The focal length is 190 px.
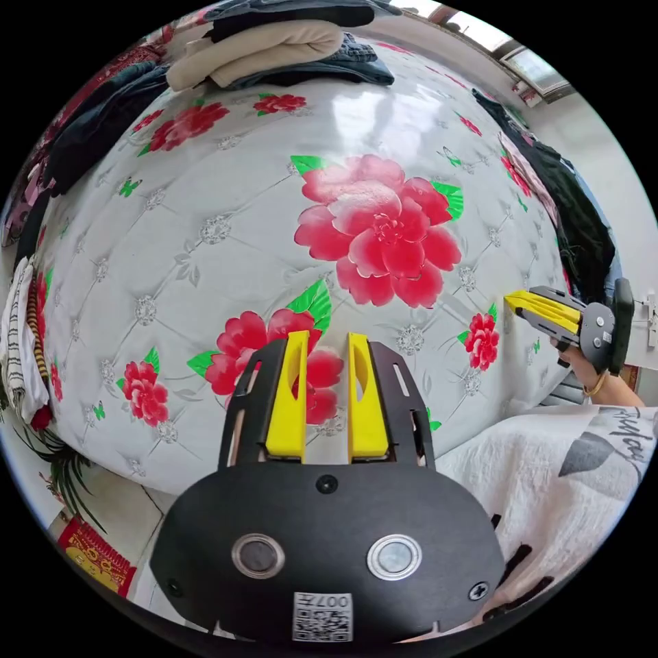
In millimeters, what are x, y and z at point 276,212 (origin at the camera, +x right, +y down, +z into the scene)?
(-52, -116, 159)

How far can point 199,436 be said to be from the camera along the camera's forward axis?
0.504 ft

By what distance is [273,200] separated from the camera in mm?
158

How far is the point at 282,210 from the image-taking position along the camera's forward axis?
0.159m

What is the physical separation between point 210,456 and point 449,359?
27.9cm

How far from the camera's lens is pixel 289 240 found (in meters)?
0.161

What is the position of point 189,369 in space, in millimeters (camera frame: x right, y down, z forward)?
(-135, 34, 153)

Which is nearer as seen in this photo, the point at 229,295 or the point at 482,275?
the point at 229,295

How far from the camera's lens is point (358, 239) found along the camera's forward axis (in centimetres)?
17.0

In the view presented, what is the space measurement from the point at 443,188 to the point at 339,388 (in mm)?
281

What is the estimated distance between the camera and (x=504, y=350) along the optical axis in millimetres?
210

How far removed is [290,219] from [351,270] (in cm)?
7.5

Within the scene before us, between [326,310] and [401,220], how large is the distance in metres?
0.127

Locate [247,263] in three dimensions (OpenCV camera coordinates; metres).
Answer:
(-0.075, -0.063, 0.157)

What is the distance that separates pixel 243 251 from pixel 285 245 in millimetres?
39

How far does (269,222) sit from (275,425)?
0.556 feet

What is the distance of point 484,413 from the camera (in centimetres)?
20.5

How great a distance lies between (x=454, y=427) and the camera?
7.68 inches

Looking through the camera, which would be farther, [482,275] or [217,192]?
[482,275]

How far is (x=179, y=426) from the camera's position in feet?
0.493

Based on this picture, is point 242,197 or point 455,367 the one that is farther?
point 455,367
